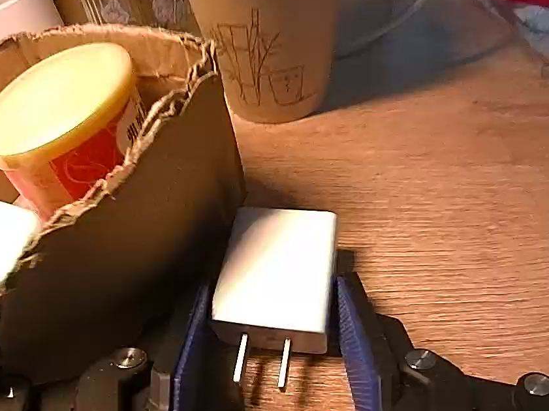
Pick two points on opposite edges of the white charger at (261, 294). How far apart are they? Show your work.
Real size ~ 3.3 cm
Opposite edges: (215, 289), (331, 303)
Size in the image = sqrt((331 - 215)**2 + (303 - 289)**2) = 117 px
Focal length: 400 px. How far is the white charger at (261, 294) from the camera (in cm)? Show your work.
Depth = focal length * real size / size in the image = 400 * 3.3 / 117 = 11.3 cm
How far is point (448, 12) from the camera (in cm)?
24.8
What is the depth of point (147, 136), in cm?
9.0
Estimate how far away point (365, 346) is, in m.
0.084
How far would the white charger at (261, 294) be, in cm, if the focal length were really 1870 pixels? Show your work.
Depth = focal length * real size / size in the image = 1870 * 3.3 / 117 = 52.7 cm
